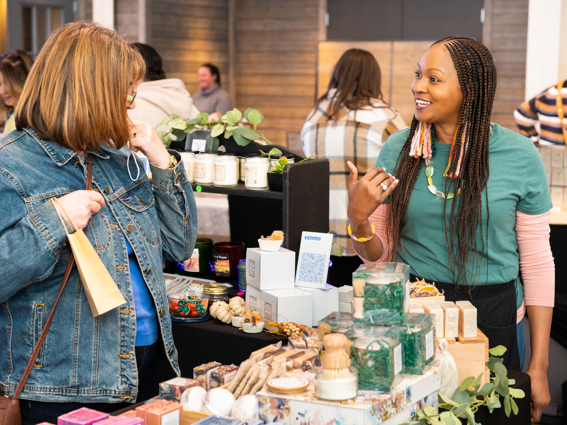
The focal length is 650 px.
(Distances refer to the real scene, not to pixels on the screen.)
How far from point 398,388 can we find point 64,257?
76 centimetres

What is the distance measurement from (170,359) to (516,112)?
3725mm

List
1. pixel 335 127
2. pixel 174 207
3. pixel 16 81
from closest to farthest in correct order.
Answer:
1. pixel 174 207
2. pixel 335 127
3. pixel 16 81

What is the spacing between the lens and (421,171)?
1819mm

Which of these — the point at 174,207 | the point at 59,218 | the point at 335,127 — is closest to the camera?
the point at 59,218

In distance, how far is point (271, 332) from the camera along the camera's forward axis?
1.98m

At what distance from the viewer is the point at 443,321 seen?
144 cm

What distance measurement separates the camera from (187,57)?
751 centimetres

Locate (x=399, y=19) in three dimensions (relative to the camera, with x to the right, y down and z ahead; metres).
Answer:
(1.34, -2.23, 7.46)

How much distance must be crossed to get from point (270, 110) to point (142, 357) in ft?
22.5

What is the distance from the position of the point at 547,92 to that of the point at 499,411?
3.38 m

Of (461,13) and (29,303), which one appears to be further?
(461,13)

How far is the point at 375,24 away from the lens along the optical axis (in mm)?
7569

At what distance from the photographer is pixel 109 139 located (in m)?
1.50

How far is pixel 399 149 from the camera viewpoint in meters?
1.89

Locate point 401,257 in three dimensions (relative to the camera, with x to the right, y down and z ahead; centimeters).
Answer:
(34, 13, 184)

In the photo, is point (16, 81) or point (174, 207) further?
point (16, 81)

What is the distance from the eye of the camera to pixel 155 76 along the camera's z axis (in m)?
3.49

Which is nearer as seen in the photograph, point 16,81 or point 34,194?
point 34,194

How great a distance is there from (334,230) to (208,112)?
388 cm

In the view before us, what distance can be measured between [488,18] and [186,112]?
15.2 ft

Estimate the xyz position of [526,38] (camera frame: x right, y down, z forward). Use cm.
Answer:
(258, -185, 683)

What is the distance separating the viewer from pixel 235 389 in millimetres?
1337
